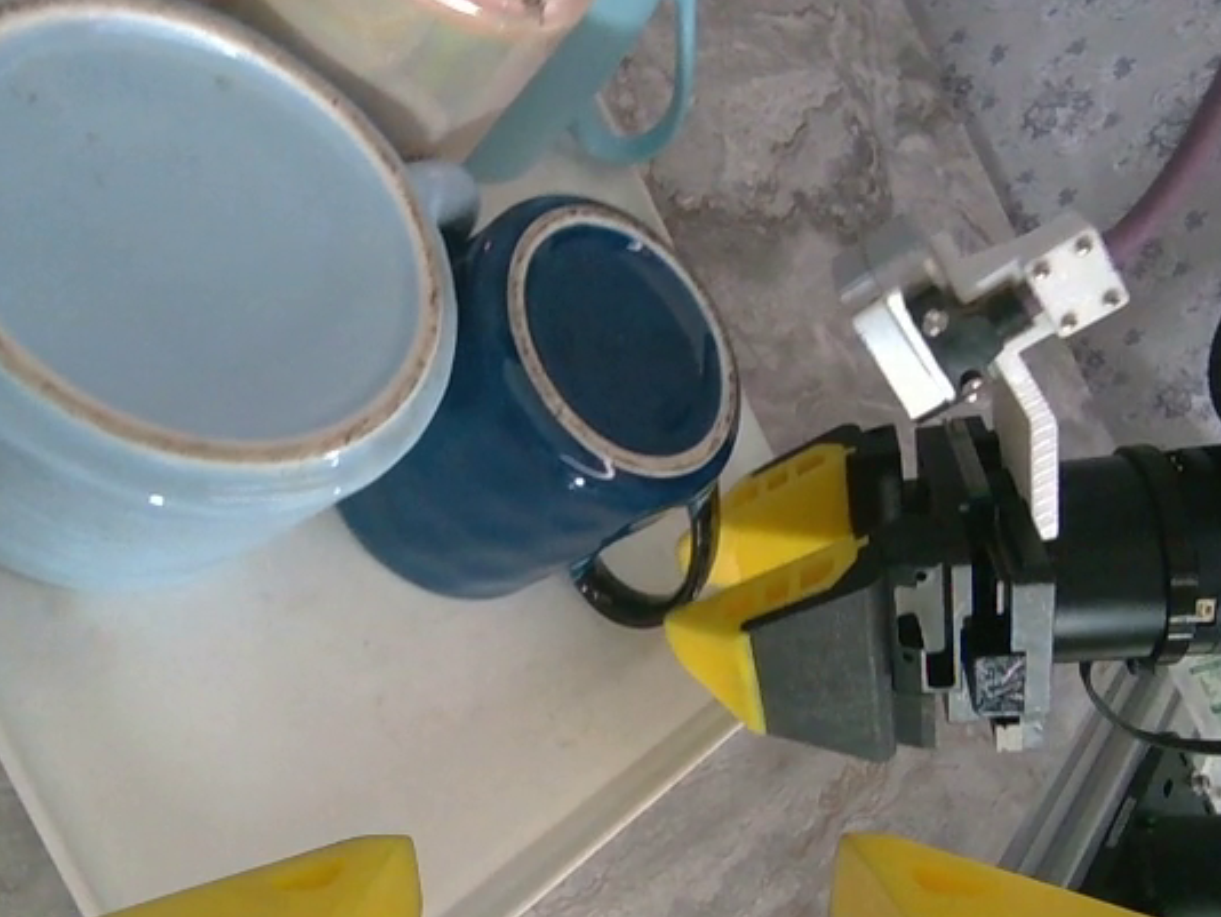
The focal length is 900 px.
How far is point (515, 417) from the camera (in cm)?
19.3
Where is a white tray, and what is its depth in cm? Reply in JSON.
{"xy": [227, 723], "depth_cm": 21.6}
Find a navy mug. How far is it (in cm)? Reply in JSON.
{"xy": [588, 410], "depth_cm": 20.2}
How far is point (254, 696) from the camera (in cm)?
22.2
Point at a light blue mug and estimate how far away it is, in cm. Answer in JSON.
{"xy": [559, 101], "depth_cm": 28.6}
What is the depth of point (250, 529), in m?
0.166
